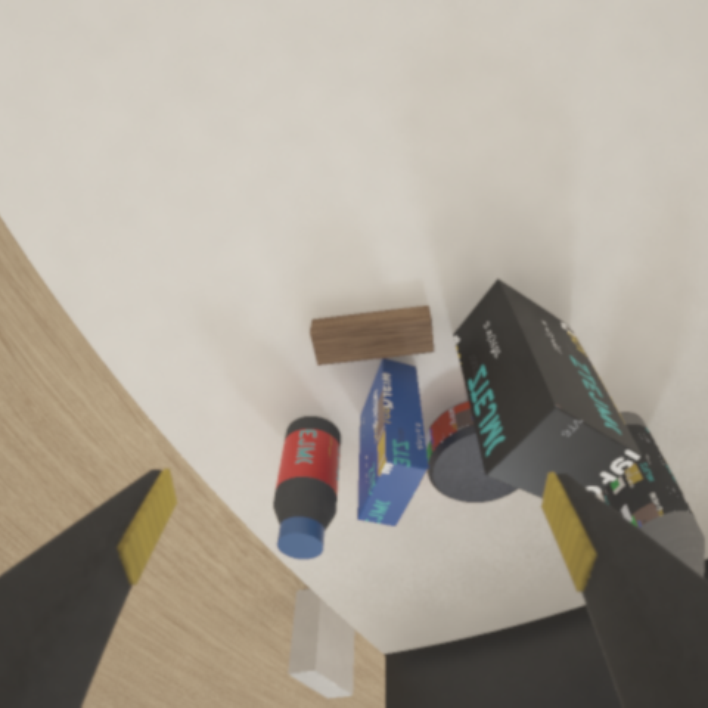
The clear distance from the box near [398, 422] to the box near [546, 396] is 3.4 cm.
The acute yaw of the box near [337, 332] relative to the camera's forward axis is 79 degrees.
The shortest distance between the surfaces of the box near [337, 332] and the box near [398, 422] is 1.1 cm.
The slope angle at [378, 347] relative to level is 0 degrees.
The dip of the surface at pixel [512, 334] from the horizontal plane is 90 degrees.
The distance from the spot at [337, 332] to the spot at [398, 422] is 6.8 cm.
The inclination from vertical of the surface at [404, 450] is 0 degrees.
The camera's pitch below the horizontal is 56 degrees.
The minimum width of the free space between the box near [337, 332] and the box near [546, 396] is 1.4 cm.
